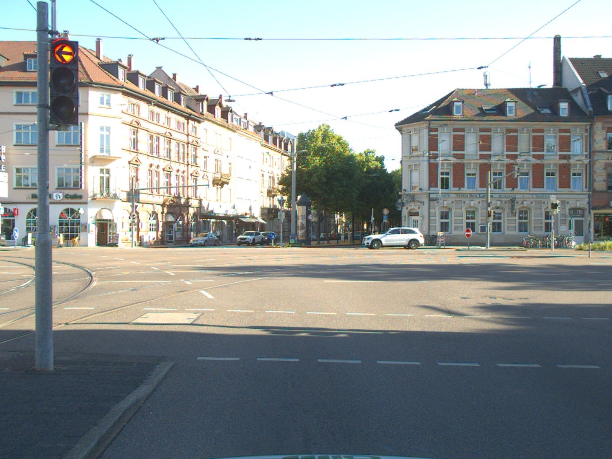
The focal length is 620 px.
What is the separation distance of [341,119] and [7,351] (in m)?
18.2

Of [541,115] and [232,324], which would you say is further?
[541,115]

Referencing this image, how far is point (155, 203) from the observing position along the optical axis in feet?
214

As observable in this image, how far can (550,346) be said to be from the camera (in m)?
8.25

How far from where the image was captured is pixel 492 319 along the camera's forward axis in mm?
10362

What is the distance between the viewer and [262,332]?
8.66 metres

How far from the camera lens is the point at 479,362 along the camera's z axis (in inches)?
283

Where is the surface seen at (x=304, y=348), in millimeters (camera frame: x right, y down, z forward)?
(-23, 1406, 7693)

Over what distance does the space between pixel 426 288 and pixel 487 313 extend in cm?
385

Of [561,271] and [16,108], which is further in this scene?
[16,108]

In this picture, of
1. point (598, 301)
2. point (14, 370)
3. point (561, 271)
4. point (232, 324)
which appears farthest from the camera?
point (561, 271)

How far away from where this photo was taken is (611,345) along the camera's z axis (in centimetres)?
839

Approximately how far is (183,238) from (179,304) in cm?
6231

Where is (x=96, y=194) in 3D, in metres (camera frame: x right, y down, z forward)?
(-19.49, -3.12, 57.08)

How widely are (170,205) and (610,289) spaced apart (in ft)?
188

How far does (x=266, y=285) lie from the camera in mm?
15296

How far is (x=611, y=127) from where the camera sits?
58689 mm

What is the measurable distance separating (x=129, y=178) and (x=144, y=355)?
183ft

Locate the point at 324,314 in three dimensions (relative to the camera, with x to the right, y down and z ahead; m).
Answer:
(0.31, 1.38, 10.56)

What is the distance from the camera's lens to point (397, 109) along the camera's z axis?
22.6 metres

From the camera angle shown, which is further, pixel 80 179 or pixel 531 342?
pixel 80 179

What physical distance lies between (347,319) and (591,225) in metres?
54.9

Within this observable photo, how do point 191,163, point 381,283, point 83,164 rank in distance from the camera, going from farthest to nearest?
1. point 191,163
2. point 83,164
3. point 381,283
